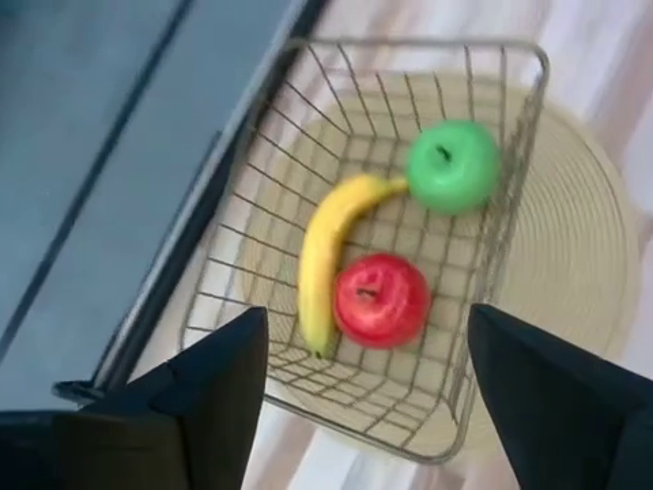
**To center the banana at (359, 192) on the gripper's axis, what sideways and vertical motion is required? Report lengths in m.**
right: 0.020, then down: 0.037

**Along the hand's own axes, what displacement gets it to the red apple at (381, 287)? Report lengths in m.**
right: 0.033, then down: 0.093, then forward: 0.223

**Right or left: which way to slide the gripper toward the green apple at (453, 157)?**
right

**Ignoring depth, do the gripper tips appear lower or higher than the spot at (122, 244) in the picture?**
Lower

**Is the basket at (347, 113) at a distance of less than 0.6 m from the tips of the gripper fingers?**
Yes

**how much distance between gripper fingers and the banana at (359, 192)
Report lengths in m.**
0.319

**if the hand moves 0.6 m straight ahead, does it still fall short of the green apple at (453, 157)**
No

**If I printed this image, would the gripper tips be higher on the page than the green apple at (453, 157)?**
No

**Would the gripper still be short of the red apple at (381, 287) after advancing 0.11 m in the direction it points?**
Yes

